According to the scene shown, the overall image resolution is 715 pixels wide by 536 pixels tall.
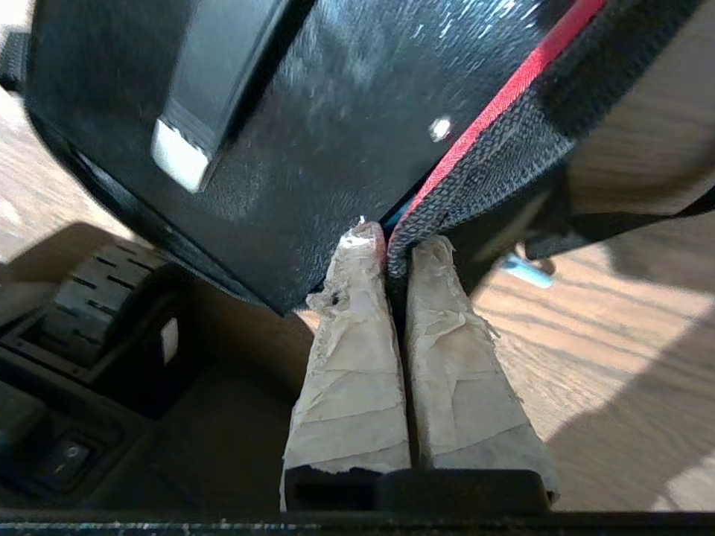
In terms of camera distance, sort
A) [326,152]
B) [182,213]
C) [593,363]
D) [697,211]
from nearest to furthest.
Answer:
[326,152] < [182,213] < [697,211] < [593,363]

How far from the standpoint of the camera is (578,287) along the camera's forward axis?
1.159 ft

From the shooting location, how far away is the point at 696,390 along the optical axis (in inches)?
14.42

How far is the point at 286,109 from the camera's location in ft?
0.527

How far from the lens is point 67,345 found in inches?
13.46

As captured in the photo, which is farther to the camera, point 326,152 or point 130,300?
point 130,300

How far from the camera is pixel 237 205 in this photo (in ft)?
0.629

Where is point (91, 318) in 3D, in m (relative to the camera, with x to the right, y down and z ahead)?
(-0.197, 0.037, 0.349)

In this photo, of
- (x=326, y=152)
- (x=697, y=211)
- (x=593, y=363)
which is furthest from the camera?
(x=593, y=363)

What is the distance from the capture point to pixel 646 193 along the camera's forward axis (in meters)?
0.289

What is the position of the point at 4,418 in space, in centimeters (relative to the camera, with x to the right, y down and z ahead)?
(-19.4, 8.2, 25.7)

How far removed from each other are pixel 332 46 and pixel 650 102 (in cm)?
20.2

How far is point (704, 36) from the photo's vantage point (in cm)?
23.8

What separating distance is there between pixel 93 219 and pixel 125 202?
32.1cm

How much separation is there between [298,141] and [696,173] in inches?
9.53

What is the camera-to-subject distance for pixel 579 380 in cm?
40.0

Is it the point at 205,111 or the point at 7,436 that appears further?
the point at 7,436

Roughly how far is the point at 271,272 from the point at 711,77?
24.5 centimetres

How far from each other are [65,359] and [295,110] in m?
0.277

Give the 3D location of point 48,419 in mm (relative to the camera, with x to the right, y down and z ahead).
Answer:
(-179, 88, 273)

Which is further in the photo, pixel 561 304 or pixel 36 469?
pixel 561 304

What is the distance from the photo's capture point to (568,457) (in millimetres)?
452
